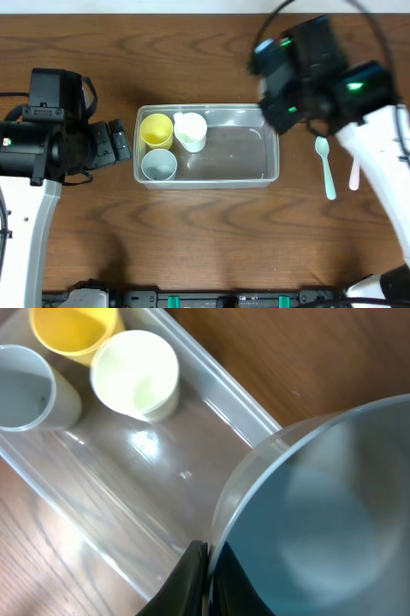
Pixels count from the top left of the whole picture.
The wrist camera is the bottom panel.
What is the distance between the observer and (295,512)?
14.2 cm

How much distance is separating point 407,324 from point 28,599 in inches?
22.39

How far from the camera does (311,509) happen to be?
142mm

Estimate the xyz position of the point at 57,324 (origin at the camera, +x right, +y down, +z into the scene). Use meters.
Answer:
(-0.138, -0.129, 0.258)

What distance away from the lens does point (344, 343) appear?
0.334 meters

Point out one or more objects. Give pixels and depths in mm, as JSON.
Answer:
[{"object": "grey bowl", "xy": [363, 504], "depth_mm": 144}]

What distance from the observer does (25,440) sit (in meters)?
0.334

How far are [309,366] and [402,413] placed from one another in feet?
0.805

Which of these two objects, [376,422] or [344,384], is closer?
[376,422]

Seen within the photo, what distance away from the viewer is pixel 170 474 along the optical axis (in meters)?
0.333

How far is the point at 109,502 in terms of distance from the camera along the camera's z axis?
0.333m

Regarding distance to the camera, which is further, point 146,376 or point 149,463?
point 149,463

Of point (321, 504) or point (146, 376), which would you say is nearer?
point (321, 504)

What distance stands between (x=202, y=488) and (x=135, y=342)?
173 mm

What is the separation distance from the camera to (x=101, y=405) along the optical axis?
33.3 centimetres

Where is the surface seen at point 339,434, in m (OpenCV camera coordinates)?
(0.063, -0.013, 0.129)

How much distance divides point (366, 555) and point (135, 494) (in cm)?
25.2

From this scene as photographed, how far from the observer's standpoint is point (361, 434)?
12.9 centimetres
